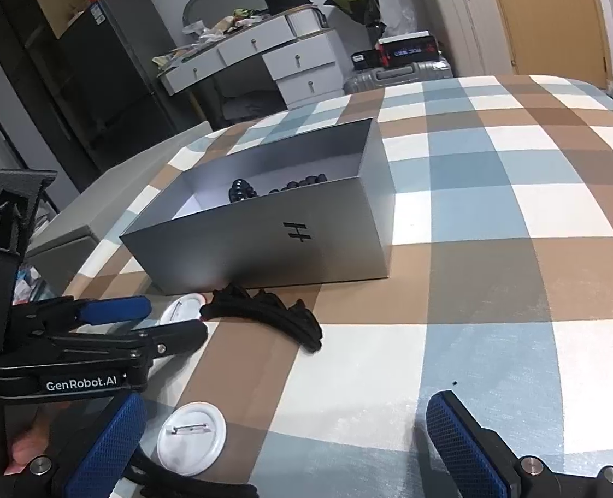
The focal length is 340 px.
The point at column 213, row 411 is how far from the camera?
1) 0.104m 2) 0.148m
2
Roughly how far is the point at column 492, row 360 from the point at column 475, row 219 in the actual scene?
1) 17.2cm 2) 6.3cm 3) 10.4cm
3
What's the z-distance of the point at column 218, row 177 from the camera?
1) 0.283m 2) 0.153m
1
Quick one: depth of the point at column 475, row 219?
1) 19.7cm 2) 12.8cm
1
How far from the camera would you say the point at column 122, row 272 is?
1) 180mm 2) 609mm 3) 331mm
3
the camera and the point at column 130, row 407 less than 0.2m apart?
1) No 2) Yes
2
